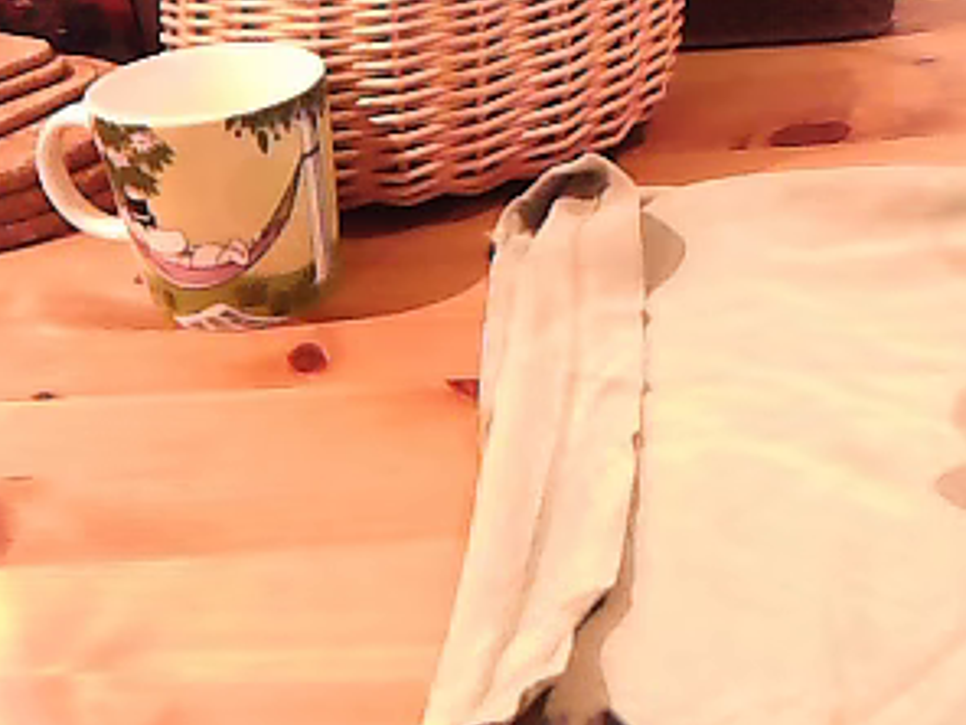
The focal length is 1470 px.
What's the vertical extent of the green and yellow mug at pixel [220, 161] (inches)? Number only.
3.3
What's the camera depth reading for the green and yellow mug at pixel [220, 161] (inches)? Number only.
19.0
